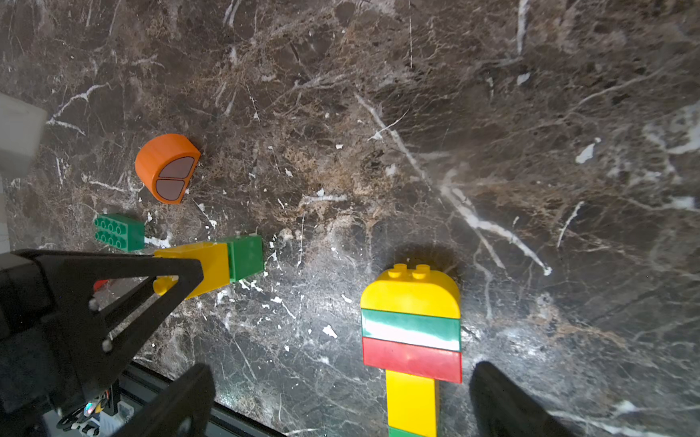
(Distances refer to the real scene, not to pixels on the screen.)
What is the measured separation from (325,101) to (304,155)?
4.3 centimetres

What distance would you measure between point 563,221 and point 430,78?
11.9 centimetres

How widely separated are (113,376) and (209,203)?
17.5cm

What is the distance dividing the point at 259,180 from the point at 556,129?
0.734 ft

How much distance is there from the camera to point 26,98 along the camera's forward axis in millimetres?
415

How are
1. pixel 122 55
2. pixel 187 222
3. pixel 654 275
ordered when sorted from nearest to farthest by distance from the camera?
pixel 654 275, pixel 187 222, pixel 122 55

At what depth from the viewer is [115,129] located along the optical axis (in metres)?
0.33

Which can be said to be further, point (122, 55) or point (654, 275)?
point (122, 55)

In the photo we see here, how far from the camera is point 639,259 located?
153 mm

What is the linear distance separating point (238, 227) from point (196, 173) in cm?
7.7

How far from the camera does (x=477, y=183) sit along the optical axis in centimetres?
18.1

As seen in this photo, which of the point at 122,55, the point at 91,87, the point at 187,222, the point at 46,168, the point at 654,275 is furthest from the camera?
the point at 46,168

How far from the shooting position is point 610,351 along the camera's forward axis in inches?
6.34

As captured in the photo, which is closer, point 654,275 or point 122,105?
point 654,275

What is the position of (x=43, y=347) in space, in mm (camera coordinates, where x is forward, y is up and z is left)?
(104, -49, 125)

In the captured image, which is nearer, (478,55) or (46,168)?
(478,55)

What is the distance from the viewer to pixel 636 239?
0.15m

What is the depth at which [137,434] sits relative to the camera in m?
0.06

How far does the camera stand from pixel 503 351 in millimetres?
183

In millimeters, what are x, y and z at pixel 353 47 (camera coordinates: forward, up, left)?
(206, 120, -2)

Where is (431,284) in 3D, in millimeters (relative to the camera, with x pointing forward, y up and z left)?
(167, -38, -50)

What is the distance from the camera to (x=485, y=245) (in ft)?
0.60

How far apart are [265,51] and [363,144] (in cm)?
12.2
